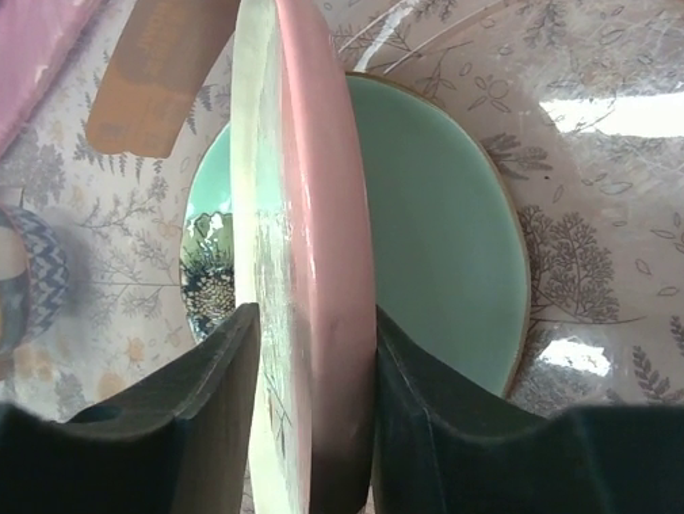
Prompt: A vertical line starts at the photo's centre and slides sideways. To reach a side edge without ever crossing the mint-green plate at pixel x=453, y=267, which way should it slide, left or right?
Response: Left

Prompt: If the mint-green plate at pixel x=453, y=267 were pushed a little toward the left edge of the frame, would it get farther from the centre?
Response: No

